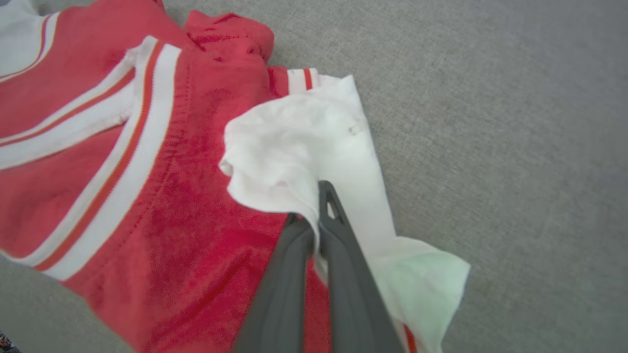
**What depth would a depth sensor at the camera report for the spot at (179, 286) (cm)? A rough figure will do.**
~9 centimeters

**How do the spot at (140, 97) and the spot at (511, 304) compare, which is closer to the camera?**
The spot at (140, 97)

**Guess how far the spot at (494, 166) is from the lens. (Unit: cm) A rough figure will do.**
~13 centimeters

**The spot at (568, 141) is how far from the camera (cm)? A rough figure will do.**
~13 centimeters

